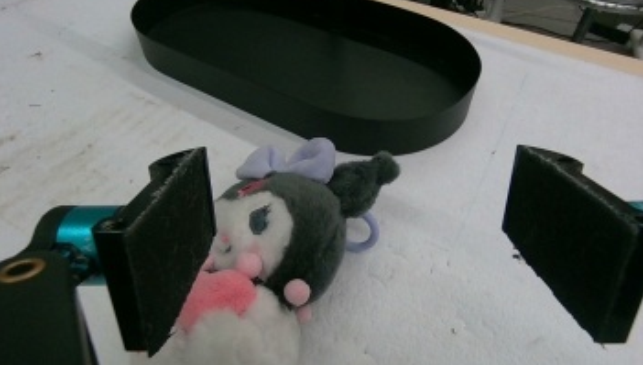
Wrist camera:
1. Estimate how far from the lens the small plush toy located at x=279, y=239 is. Reply in plain English.
The small plush toy located at x=279, y=239 sits 15.0 cm from the camera.
2. From this vantage point, how far off is pixel x=455, y=55? Reply in plain English.
Looking through the camera, pixel x=455, y=55 is about 31.4 cm away.
3. Pixel x=195, y=345 or the black oval tray located at x=352, y=129, which one's closer? Reply in plain English.
Between the black oval tray located at x=352, y=129 and pixel x=195, y=345, the lens is nearest to pixel x=195, y=345.
4. closest to cam between pixel x=457, y=87 and pixel x=50, y=176? Reply in plain English.
Of the two, pixel x=457, y=87 and pixel x=50, y=176, the one nearest the camera is pixel x=50, y=176.
